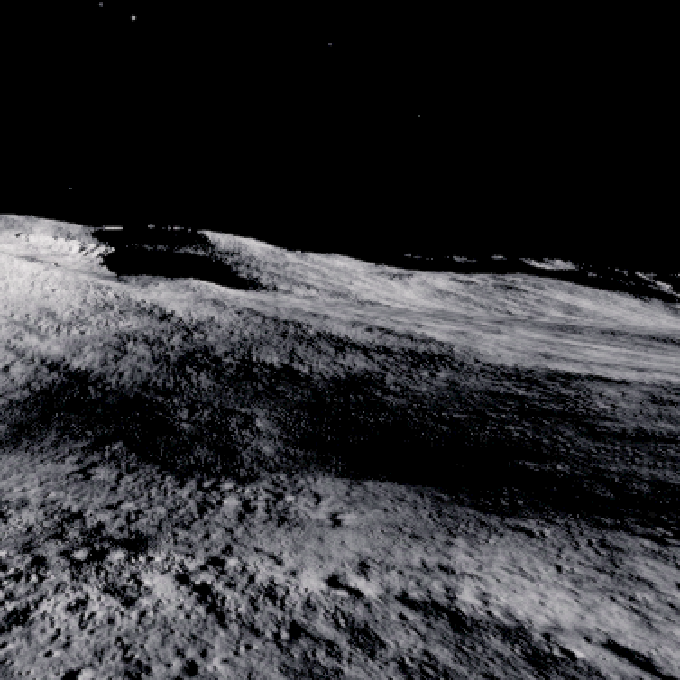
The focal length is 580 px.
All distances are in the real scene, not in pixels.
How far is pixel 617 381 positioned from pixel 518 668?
5866 centimetres

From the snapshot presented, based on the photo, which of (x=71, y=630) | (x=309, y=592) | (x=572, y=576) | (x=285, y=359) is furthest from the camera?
(x=285, y=359)

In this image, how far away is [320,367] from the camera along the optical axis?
70.7 meters

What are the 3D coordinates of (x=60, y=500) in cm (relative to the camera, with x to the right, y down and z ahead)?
(-1514, 858, 3049)

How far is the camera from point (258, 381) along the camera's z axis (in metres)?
62.9

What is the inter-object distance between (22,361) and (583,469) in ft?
183

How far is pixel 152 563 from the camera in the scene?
21.4 m

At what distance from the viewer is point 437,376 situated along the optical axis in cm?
6707

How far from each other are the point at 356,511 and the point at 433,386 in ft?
108

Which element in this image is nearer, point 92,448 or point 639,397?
point 92,448

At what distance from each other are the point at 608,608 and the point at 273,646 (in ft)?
33.2

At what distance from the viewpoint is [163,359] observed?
2712 inches

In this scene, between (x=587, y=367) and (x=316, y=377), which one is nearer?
(x=316, y=377)

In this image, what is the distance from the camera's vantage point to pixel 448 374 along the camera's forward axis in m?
68.4

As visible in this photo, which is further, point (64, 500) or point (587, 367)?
point (587, 367)

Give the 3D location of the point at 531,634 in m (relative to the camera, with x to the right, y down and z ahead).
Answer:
(4.89, 7.67, 16.78)

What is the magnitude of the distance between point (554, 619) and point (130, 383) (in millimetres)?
51320

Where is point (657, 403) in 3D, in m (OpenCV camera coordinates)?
(27.12, 5.19, 54.40)

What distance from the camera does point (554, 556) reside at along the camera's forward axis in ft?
76.6

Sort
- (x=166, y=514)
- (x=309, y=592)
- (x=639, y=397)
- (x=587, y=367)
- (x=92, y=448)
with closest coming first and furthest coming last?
(x=309, y=592), (x=166, y=514), (x=92, y=448), (x=639, y=397), (x=587, y=367)

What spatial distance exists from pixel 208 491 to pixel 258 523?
22.8ft

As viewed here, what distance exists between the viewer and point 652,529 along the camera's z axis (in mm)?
26429

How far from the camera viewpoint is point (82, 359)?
65.4 metres
